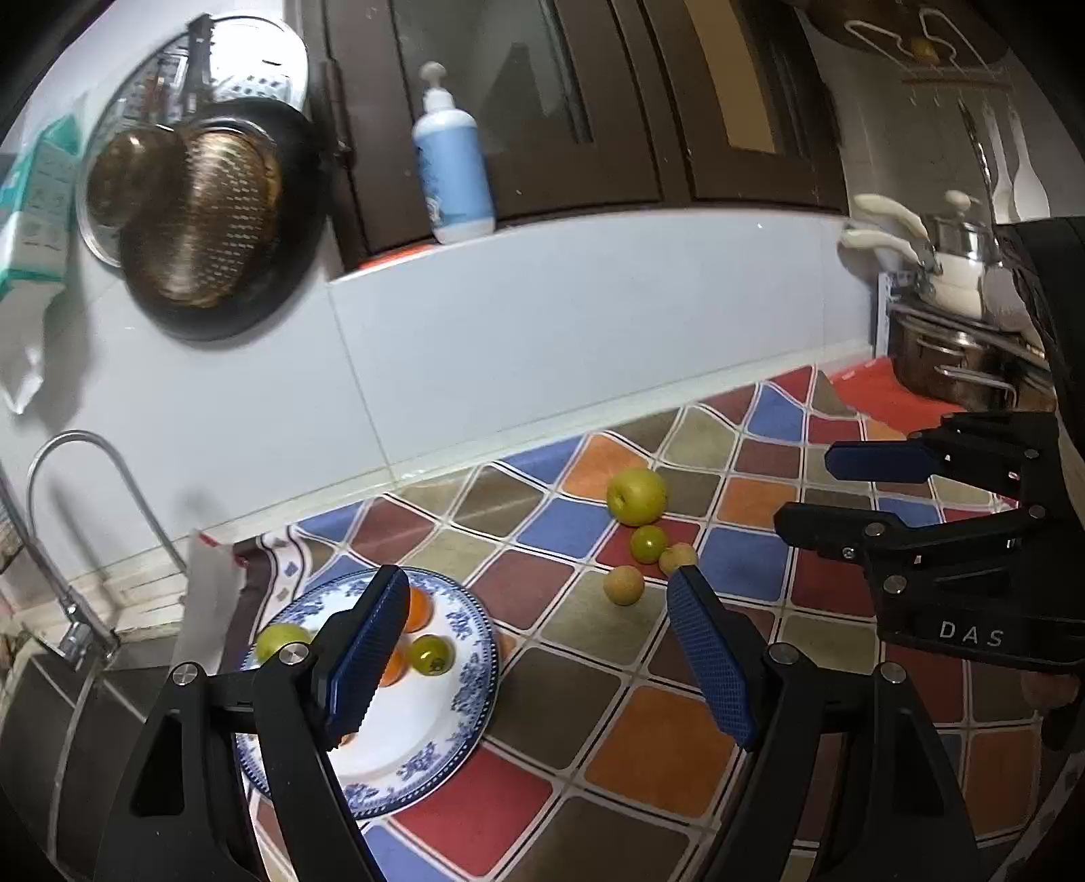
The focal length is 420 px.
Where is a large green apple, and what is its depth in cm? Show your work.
Position in the image: (635, 491)
Edge pixels: (607, 496), (666, 496)
Span in the image = 666 - 607 = 59 px
Physical span ~ 4.8 cm
Depth = focal length * physical span / span in the image = 420 * 4.8 / 59 = 34.2 cm
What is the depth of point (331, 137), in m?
0.280
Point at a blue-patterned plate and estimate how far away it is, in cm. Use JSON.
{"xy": [424, 724], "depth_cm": 20.9}
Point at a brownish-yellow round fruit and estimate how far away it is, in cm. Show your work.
Position in the image: (623, 583)
Edge pixels: (610, 599), (639, 570)
Span in the image = sqrt((639 - 610)**2 + (599 - 570)**2) = 41 px
Physical span ~ 2.7 cm
Depth = focal length * physical span / span in the image = 420 * 2.7 / 41 = 27.7 cm
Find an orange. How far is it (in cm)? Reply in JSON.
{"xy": [424, 604], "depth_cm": 27.8}
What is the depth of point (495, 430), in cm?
40.9
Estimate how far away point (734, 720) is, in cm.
6.2
